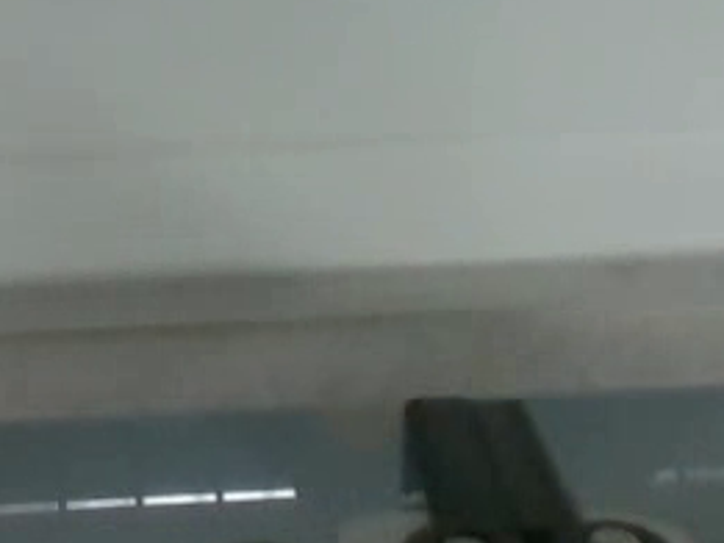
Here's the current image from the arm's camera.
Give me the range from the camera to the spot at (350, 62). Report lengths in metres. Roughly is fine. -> 0.27 m.
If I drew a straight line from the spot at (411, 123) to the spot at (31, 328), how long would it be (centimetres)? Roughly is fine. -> About 7 cm apart.
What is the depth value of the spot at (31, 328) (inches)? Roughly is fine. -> Close to 10 in.
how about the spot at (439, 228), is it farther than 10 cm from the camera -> yes
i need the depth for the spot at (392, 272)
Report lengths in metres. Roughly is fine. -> The spot at (392, 272) sits about 0.25 m away.
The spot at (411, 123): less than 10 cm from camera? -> no
